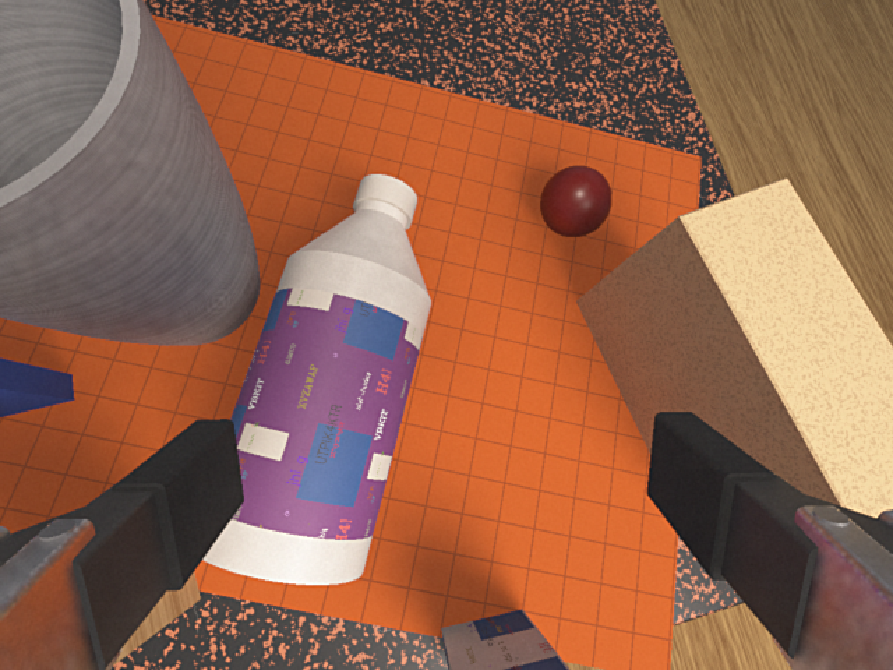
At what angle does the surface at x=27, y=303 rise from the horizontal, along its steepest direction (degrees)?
88
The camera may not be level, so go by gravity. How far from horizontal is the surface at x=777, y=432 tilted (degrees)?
90
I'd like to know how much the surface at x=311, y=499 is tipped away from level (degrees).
18
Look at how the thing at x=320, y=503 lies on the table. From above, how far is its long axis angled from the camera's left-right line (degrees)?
77
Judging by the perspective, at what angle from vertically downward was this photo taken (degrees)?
16
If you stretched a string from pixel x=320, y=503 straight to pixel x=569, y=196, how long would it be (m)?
0.191
